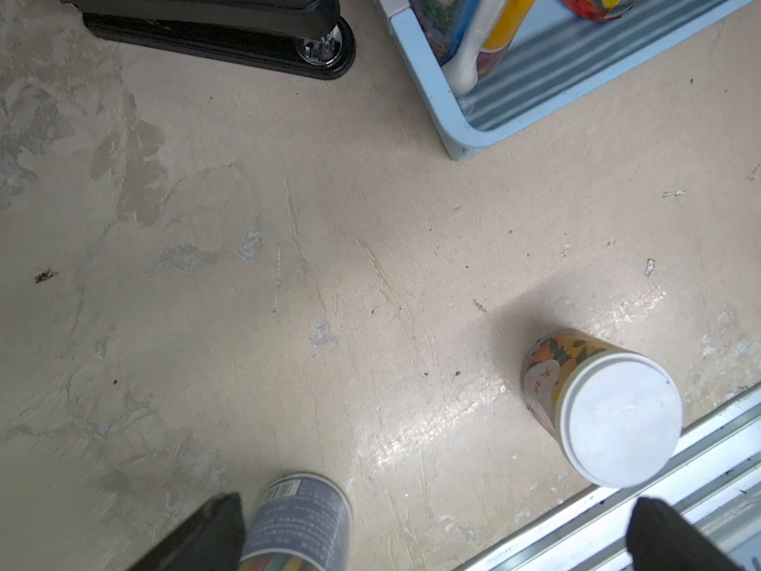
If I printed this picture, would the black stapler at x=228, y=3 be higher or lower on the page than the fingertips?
higher
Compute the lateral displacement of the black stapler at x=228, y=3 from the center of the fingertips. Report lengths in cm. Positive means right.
-10.2
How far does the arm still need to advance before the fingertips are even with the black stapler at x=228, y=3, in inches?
6.7
